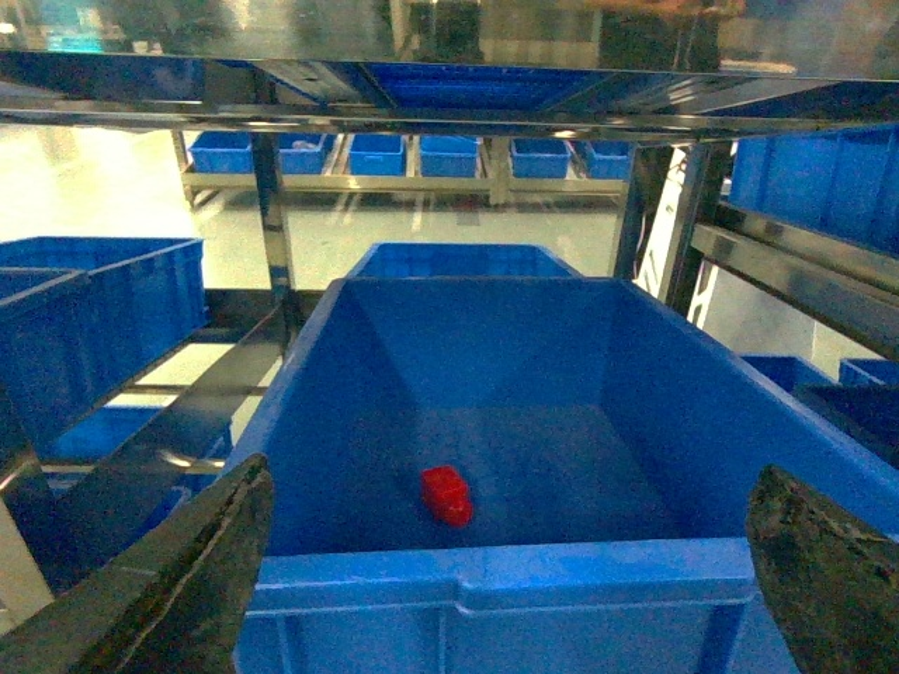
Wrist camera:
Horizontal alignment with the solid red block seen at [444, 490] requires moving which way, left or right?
left
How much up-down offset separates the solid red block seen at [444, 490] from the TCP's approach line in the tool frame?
down by 29.1 cm
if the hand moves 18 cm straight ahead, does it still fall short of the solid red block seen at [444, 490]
yes
